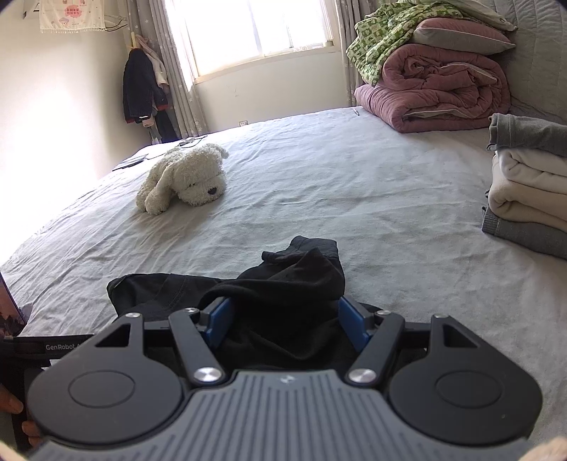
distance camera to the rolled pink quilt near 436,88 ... 26in
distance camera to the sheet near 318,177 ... 21in
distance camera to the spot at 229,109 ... 93in
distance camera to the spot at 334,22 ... 70in
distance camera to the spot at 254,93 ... 89in
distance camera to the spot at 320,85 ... 84in
